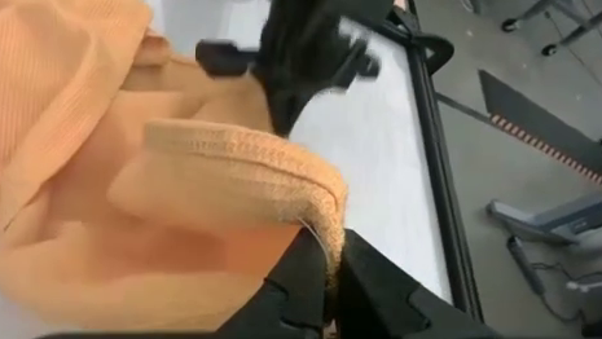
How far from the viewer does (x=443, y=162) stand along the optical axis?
2.022 ft

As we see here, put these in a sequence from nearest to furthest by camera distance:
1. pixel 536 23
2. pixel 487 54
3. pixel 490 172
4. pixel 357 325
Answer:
pixel 357 325
pixel 490 172
pixel 487 54
pixel 536 23

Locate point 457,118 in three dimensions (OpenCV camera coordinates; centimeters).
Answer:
(92.3, -30.2, 249.2)

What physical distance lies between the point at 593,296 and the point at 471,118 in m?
1.192

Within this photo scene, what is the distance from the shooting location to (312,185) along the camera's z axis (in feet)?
0.361

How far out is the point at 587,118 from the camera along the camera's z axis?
358.9 cm

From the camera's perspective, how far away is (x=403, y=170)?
580mm

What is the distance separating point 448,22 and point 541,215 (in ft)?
4.913

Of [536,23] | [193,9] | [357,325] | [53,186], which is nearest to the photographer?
[357,325]

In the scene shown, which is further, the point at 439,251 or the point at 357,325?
the point at 439,251

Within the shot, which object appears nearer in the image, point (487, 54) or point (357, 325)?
point (357, 325)

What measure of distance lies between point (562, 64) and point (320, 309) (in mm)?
4599

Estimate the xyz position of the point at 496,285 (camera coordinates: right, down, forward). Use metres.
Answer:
(0.925, 0.549, 1.994)

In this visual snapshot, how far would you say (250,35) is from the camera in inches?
21.32

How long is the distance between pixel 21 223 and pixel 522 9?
4.542 metres

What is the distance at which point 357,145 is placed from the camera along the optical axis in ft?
1.814

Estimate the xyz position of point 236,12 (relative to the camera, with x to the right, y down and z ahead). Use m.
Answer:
(-0.085, -0.207, 0.548)

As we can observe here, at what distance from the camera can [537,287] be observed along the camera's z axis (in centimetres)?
214.1

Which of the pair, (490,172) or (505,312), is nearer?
(505,312)

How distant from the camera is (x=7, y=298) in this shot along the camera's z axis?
11.16 inches

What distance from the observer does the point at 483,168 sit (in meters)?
2.388

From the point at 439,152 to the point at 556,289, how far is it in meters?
2.091

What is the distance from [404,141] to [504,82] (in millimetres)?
2847
